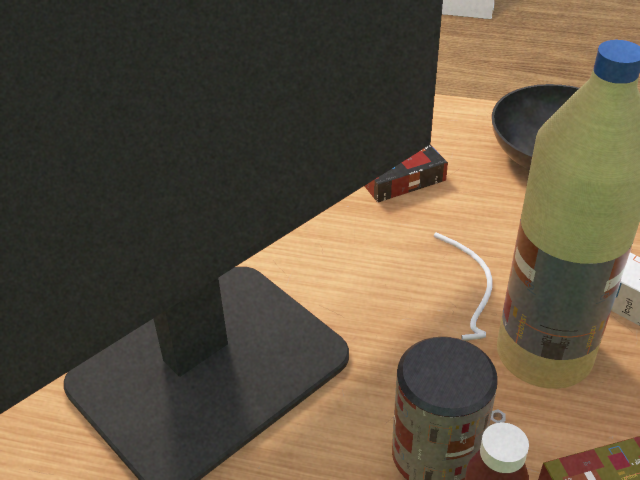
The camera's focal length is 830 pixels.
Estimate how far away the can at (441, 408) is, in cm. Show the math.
Real span ≈ 7.2 cm
Edges: (394, 406), (491, 412)
Span in pixels = √((491 − 394)² + (412 − 406)²) = 97 px
Depth = focal length × real span ÷ span in pixels = 830 × 7.2 ÷ 97 = 61.6 cm
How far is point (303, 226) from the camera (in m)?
0.900
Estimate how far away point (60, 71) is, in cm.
49.1
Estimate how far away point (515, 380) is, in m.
0.744
